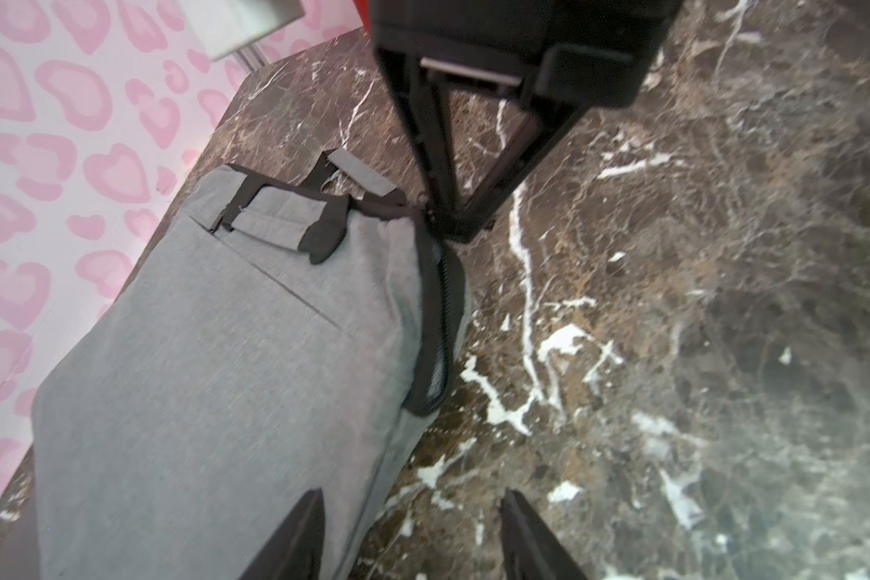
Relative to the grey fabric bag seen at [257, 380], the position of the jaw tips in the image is lower.
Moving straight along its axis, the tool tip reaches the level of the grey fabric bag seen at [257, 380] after 11 centimetres.
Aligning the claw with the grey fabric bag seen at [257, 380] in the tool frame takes 9 centimetres left and 4 centimetres down.
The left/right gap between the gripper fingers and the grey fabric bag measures 9 centimetres left.
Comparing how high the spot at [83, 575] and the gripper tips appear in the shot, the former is lower.
